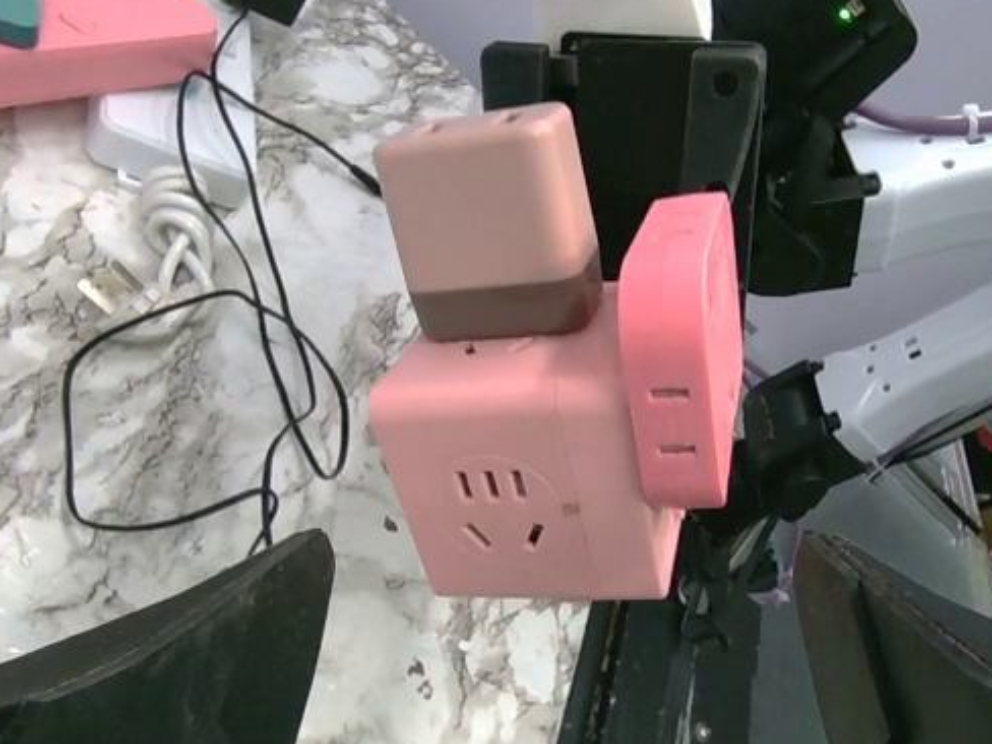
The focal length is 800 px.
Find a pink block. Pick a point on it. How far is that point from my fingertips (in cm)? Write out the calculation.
Where the fingertips would meet: at (568, 552), depth ≈ 14.9 cm
Pink block: at (682, 310), depth ≈ 14.8 cm
Forward = object depth - fingertip depth = 14.8 - 14.9 = -0.1 cm
Right of the fingertips ≈ 2.1 cm
Down from the fingertips ≈ -4.5 cm
Total distance = sqrt(forward^2 + right^2 + down^2) = sqrt((-0.1)^2 + 2.1^2 + (-4.5)^2) = 5.0 cm
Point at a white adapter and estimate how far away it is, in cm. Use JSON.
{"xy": [131, 125], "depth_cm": 39.9}
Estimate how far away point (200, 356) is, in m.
0.400
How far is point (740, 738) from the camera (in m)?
0.546
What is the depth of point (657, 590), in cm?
18.7
